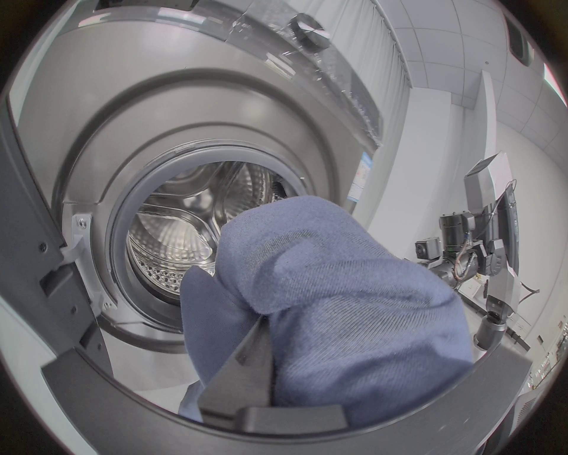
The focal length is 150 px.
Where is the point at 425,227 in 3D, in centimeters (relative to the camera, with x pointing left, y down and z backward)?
(-189.1, 0.2, -159.3)

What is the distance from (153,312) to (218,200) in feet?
1.13

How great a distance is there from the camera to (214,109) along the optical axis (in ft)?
0.40

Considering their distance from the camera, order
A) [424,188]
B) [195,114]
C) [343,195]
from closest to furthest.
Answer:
[195,114] → [343,195] → [424,188]

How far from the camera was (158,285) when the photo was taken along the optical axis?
22.3cm

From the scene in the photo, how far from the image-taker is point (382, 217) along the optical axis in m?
2.00

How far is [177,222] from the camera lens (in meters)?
0.40

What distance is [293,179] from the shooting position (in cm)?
21.6

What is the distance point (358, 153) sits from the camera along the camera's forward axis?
28.1 cm

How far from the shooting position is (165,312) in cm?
18.9

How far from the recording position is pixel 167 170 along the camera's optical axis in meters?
0.12

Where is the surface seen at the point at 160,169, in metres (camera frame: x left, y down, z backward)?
(0.113, -0.053, -0.113)

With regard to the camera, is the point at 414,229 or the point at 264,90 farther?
the point at 414,229

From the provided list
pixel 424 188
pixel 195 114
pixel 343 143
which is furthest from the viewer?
pixel 424 188

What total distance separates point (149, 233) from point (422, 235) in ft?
8.47

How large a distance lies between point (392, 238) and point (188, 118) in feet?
8.06

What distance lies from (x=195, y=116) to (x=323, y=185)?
0.22 metres

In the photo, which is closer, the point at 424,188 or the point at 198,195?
the point at 198,195

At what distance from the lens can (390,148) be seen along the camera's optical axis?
5.215 ft

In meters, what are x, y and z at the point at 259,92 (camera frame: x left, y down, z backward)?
(0.027, -0.148, -0.136)

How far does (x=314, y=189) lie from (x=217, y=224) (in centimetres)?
33.9

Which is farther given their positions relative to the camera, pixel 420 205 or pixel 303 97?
pixel 420 205

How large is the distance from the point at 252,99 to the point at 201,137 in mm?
70
